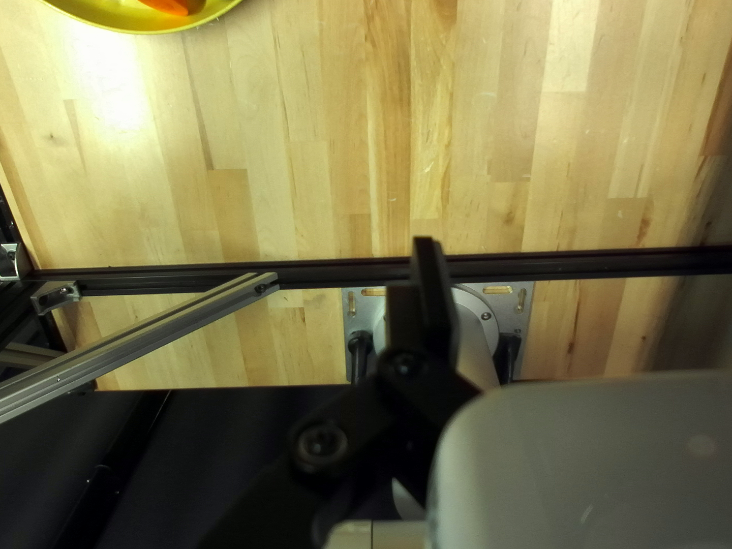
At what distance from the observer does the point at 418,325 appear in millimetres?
119

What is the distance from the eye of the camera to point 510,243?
504 mm

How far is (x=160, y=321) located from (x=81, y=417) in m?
0.503

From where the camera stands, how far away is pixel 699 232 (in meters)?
0.496

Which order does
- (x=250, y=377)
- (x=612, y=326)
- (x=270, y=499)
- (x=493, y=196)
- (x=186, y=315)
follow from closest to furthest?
(x=270, y=499), (x=186, y=315), (x=493, y=196), (x=612, y=326), (x=250, y=377)

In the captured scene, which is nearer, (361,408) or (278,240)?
(361,408)

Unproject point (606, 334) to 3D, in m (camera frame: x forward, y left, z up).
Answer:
(0.557, -0.249, -0.062)

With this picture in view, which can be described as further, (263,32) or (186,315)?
(186,315)

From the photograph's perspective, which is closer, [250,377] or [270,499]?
[270,499]

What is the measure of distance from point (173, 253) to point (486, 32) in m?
0.336

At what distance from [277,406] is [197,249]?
430 mm

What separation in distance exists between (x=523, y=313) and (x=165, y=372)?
384 millimetres

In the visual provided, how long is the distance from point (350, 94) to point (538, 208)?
0.642 feet

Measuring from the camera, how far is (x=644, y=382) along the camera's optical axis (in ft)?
0.253

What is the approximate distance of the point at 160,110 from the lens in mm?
444

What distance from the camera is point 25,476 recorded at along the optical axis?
0.730 m

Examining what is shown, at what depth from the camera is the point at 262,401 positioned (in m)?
0.880

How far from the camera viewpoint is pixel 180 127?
1.480 ft

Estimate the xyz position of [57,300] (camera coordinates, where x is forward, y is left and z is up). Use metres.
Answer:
(0.496, 0.283, -0.023)

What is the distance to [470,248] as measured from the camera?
19.95 inches

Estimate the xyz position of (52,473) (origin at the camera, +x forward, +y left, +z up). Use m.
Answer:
(0.733, 0.425, -0.269)

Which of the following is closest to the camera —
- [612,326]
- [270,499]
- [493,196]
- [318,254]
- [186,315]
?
[270,499]

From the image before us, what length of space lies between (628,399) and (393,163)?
408 millimetres
